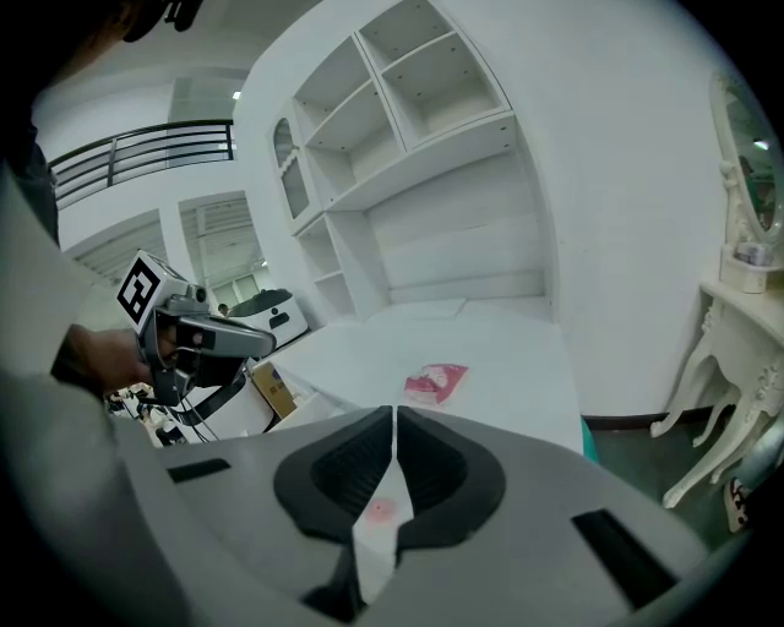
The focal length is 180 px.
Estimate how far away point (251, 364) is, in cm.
115.2
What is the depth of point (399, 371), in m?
0.42
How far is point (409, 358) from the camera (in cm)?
45.8
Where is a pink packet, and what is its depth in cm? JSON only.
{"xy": [435, 382], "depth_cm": 30.0}
